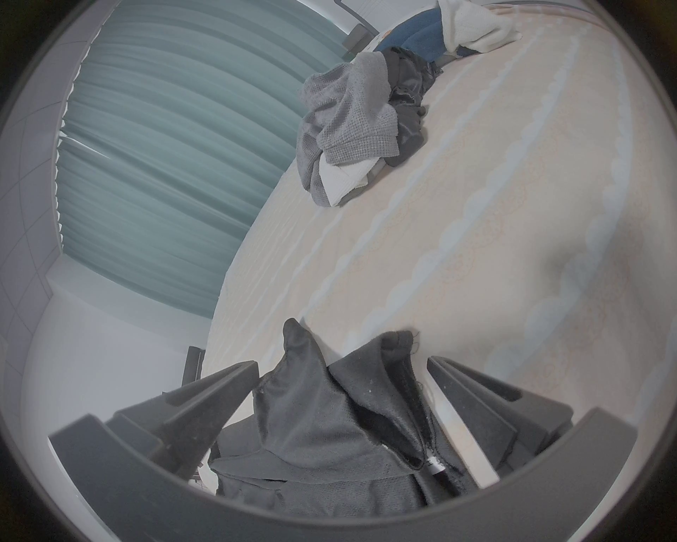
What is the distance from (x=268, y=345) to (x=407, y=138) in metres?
0.334

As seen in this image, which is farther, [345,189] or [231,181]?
[231,181]

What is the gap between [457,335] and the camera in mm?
91

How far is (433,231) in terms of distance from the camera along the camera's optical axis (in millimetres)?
128

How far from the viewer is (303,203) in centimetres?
41.3

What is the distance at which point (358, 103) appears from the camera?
0.481ft

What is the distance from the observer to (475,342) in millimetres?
81

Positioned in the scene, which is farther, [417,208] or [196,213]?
[196,213]

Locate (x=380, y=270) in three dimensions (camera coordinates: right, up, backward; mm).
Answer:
(37, 0, -155)

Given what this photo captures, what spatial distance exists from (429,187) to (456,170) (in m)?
0.028

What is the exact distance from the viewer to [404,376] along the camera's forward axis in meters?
0.096

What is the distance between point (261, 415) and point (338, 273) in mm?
212

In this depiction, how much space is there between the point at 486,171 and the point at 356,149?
0.126 metres

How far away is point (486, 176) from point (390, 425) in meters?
0.183

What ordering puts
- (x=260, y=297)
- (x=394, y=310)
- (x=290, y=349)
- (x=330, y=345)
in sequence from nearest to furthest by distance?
(x=394, y=310) → (x=330, y=345) → (x=290, y=349) → (x=260, y=297)

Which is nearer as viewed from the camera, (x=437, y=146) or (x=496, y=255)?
(x=496, y=255)

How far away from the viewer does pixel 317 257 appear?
0.811ft

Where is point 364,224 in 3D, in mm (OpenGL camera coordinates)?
(30, 51, -197)

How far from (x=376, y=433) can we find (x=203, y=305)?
2.627 meters

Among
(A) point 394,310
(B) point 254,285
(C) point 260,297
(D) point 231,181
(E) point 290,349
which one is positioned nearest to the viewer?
(A) point 394,310

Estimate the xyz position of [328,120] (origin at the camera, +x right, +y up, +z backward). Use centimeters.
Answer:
(-1.2, 18.8, -18.8)

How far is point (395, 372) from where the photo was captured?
99 millimetres

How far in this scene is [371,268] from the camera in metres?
0.165
